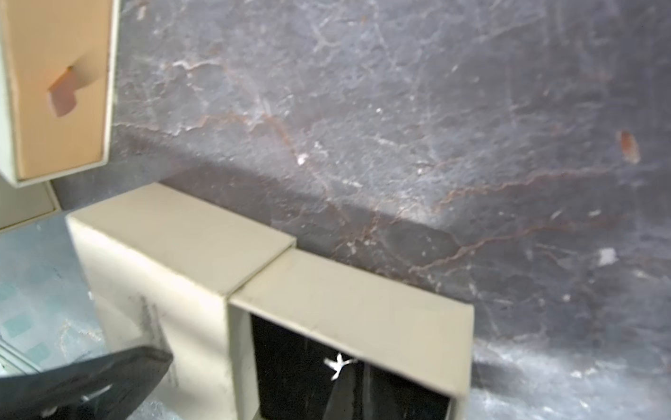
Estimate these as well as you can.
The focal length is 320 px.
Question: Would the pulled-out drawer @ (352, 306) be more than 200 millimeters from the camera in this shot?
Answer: no

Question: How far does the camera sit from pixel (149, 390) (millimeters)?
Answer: It's about 142 millimeters away.

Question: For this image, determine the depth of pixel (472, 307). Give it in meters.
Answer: It's roughly 0.094 meters from the lens.

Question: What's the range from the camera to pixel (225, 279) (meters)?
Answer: Close to 0.102 meters.

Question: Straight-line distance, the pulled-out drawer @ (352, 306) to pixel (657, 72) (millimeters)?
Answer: Around 86 millimeters, point to point.

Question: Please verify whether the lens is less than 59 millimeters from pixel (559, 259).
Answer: no

